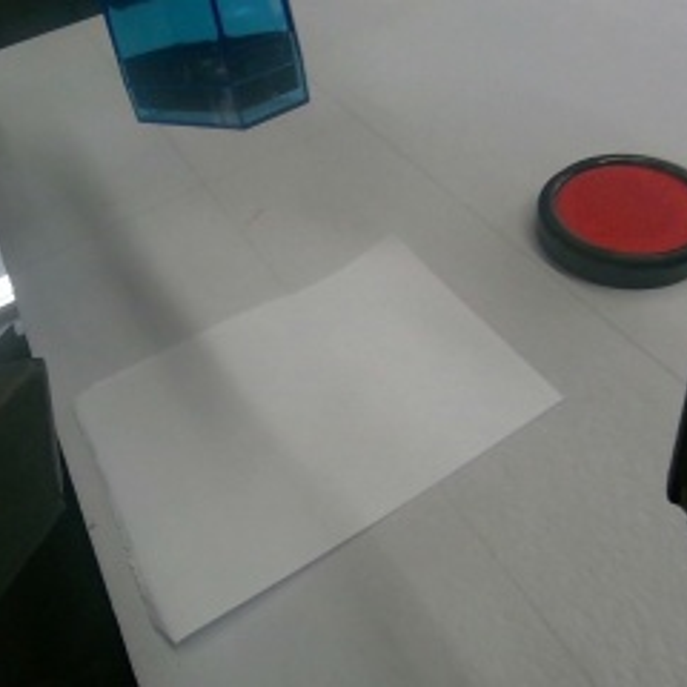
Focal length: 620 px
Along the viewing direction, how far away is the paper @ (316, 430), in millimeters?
221 millimeters
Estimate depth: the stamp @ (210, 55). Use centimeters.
14.0 centimeters
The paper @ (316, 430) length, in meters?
0.152 meters
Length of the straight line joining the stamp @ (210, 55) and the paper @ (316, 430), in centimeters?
12.8 centimeters
